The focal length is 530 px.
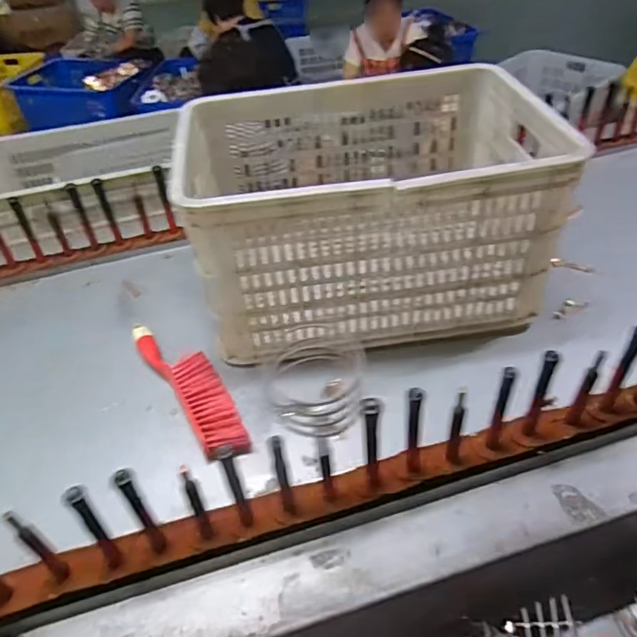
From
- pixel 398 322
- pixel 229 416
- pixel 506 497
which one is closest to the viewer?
pixel 506 497

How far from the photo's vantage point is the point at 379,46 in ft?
7.596

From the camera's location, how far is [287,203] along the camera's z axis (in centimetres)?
63.9

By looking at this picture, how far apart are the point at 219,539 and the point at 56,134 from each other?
1.173 meters

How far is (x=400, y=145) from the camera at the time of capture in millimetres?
953

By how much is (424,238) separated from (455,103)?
0.345 m

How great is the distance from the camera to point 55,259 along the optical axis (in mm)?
987

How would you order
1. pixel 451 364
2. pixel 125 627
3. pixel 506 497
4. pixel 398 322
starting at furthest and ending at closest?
pixel 451 364, pixel 398 322, pixel 506 497, pixel 125 627

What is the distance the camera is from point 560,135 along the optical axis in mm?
719

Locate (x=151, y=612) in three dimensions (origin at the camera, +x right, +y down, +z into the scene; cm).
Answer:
(-17.6, 31.1, 56.4)

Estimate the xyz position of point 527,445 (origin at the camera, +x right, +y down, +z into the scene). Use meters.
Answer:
(0.262, 0.159, 0.669)

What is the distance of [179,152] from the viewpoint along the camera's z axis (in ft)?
2.286

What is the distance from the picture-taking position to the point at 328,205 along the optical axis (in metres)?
0.652

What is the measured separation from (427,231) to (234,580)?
1.561 feet

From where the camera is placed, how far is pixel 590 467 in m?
0.651

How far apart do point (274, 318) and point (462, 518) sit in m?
0.356

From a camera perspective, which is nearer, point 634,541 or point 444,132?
point 634,541

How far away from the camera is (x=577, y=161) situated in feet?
2.125

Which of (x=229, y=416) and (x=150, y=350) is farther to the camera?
(x=150, y=350)

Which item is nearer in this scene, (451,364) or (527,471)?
(527,471)

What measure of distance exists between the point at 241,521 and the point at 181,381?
0.226m

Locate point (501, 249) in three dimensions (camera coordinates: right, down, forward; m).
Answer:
(0.246, -0.093, 0.718)

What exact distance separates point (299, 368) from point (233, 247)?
0.238 meters
